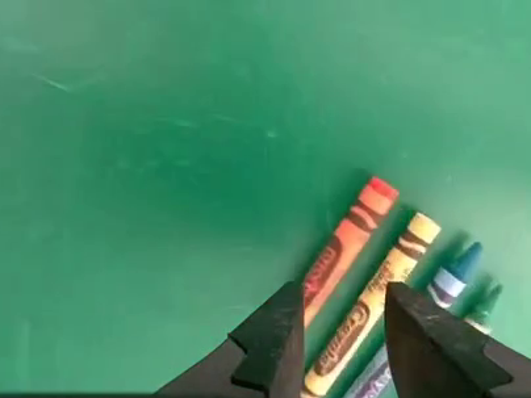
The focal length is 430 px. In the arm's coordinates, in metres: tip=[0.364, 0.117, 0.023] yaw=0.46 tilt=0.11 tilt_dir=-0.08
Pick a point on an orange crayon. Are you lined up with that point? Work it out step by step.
Orange crayon: pixel (342, 256)
Spot straight below the gripper: (343, 269)
Gap right in the picture ~ 0.000 m
Gap up in the picture ~ 0.004 m
Picture right, in the arm's axes = (cos(yaw), sin(yaw)) = (cos(0.46), sin(0.46)) = (0.896, 0.444)
Picture up, in the arm's axes = (-sin(yaw), cos(yaw)) = (-0.444, 0.896)
Move = gap right * picture right + gap up * picture up = 0.000 * (0.896, 0.444) + 0.004 * (-0.444, 0.896) = (-0.002, 0.004) m
Goal = tip + move = (0.364, 0.117) + (-0.002, 0.004) = (0.362, 0.121) m
Length of the move = sqrt((-0.002)**2 + 0.004**2) = 0.004 m
Lined up (within 0.02 m)? 0.004 < 0.02, so yes
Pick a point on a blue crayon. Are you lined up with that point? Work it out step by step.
Blue crayon: pixel (367, 390)
Spot straight below the gripper: (343, 269)
Gap right in the picture ~ 0.009 m
Gap up in the picture ~ -0.047 m
Picture right, in the arm's axes = (cos(yaw), sin(yaw)) = (cos(0.46), sin(0.46)) = (0.896, 0.444)
Picture up, in the arm's axes = (-sin(yaw), cos(yaw)) = (-0.444, 0.896)
Move = gap right * picture right + gap up * picture up = 0.009 * (0.896, 0.444) + (-0.047) * (-0.444, 0.896) = (0.029, -0.038) m
Goal = tip + move = (0.364, 0.117) + (0.029, -0.038) = (0.393, 0.079) m
Length of the move = sqrt(0.029**2 + (-0.038)**2) = 0.048 m
Lined up (within 0.02 m)? 0.048 >= 0.02, so no
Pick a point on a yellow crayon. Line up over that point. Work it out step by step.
Yellow crayon: pixel (369, 315)
Spot straight below the gripper: (343, 269)
Gap right in the picture ~ 0.009 m
Gap up in the picture ~ -0.017 m
Picture right, in the arm's axes = (cos(yaw), sin(yaw)) = (cos(0.46), sin(0.46)) = (0.896, 0.444)
Picture up, in the arm's axes = (-sin(yaw), cos(yaw)) = (-0.444, 0.896)
Move = gap right * picture right + gap up * picture up = 0.009 * (0.896, 0.444) + (-0.017) * (-0.444, 0.896) = (0.016, -0.011) m
Goal = tip + move = (0.364, 0.117) + (0.016, -0.011) = (0.380, 0.106) m
Length of the move = sqrt(0.016**2 + (-0.011)**2) = 0.019 m
Already lined up (within 0.02 m)? 0.019 < 0.02, so yes
